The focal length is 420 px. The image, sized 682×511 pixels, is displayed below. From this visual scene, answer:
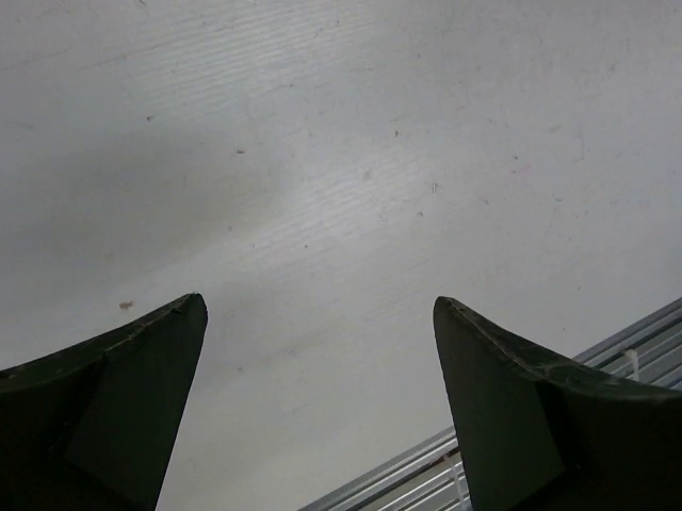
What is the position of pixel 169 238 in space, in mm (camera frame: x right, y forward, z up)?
(-89, 227, 11)

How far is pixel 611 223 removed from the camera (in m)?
0.34

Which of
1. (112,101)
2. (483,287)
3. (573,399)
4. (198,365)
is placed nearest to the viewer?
(573,399)

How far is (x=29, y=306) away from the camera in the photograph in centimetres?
21.3

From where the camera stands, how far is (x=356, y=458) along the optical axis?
326 millimetres

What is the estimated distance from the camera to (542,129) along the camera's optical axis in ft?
0.95

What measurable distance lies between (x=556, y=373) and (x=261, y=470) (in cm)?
27.1

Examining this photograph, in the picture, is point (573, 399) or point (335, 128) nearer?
point (573, 399)

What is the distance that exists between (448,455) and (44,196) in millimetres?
356

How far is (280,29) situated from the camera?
21.3cm

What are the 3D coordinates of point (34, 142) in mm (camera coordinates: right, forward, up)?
(-139, 192, 55)

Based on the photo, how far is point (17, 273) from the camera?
20.6cm

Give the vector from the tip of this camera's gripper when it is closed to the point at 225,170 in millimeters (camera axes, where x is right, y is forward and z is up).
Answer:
(-53, 76, 65)

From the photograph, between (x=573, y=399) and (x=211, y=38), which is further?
(x=211, y=38)

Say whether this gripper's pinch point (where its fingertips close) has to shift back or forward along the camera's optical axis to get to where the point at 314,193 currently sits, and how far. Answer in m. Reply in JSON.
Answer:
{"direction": "forward", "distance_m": 0.097}

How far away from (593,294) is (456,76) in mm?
235

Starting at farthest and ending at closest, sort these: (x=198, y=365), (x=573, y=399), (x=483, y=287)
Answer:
1. (x=483, y=287)
2. (x=198, y=365)
3. (x=573, y=399)

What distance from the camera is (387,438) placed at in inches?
13.02

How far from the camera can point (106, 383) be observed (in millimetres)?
87

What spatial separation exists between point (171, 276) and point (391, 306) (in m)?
0.14

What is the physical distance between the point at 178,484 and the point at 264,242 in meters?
0.18

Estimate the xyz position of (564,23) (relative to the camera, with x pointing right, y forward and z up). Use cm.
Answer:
(15.0, 26.9, 15.3)

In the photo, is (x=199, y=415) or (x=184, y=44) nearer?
(x=184, y=44)

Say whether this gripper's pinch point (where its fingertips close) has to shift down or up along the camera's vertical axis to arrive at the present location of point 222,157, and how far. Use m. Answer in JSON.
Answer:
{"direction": "up", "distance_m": 0.071}

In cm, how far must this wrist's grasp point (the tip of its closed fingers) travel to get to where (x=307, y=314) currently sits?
12.2

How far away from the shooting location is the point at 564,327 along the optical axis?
14.31 inches

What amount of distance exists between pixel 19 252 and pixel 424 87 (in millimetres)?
236
